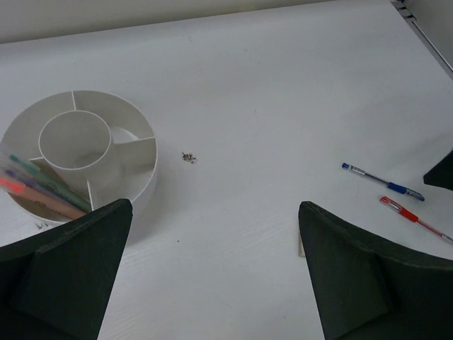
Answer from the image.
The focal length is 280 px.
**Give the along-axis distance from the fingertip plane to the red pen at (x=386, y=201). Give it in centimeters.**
16.3 cm

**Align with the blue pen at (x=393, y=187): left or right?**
Right

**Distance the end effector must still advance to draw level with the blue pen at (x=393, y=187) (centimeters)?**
18.8 cm

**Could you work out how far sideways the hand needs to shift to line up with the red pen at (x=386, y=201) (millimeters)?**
262 mm to the right

